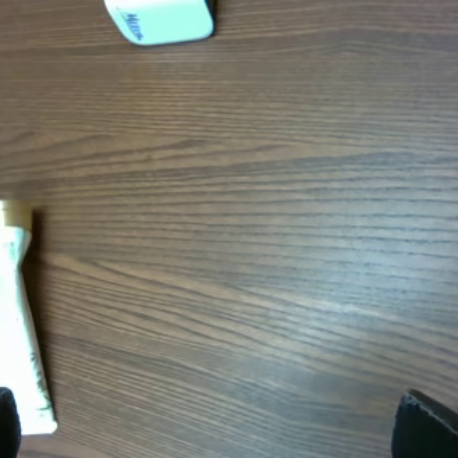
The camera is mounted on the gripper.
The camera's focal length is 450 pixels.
State the distance between the gripper fingertips and the cream tube at 10,368. -> 0.350m
